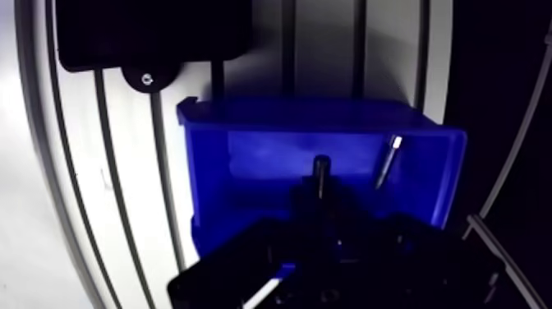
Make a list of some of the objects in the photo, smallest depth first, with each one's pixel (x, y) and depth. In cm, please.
- silver metal bolt: [147, 80], 21.1 cm
- silver metal bolt: [396, 141], 21.4 cm
- blue plastic bin: [246, 157], 24.0 cm

